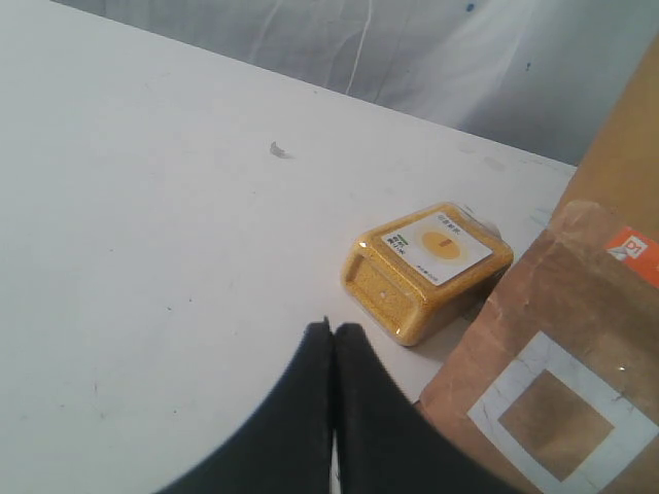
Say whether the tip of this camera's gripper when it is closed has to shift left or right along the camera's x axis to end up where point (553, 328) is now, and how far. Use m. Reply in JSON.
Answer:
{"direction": "right", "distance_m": 0.112}

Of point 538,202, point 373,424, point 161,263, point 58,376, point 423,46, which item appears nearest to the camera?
point 373,424

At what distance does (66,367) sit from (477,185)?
49.5 cm

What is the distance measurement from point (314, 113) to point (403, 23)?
0.220m

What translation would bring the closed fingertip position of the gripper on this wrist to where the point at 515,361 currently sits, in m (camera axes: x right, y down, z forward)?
(0.095, 0.039, 0.143)

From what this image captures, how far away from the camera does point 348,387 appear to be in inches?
3.45

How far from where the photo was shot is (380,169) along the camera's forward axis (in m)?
0.587

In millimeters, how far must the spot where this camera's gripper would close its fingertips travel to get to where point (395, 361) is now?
259

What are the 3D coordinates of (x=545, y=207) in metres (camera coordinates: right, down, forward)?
(0.275, -0.021, 0.644)

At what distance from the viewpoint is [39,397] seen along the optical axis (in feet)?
0.887

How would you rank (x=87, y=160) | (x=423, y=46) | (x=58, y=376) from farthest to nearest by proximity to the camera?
1. (x=423, y=46)
2. (x=87, y=160)
3. (x=58, y=376)

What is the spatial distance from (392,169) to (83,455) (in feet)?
1.422

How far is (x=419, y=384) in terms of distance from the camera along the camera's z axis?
356 millimetres

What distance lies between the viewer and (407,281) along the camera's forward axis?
35.7cm

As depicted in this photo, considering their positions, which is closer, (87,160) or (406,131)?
(87,160)

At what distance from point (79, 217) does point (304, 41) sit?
49.9 cm

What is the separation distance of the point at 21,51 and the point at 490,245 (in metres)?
0.523

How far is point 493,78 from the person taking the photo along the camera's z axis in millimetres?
777

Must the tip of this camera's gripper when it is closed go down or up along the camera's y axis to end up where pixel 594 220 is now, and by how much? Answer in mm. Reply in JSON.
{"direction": "up", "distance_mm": 33}

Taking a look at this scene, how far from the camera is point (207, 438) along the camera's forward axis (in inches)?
11.00

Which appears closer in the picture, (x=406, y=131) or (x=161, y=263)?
(x=161, y=263)

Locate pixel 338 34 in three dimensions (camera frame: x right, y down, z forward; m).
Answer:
(0.016, -0.284, 0.762)

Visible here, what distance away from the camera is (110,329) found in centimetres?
31.5

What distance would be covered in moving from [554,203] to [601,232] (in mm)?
447

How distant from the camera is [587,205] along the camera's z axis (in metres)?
0.251

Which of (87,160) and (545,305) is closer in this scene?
(545,305)

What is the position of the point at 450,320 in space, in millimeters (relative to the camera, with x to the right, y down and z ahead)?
(97, 77, 402)
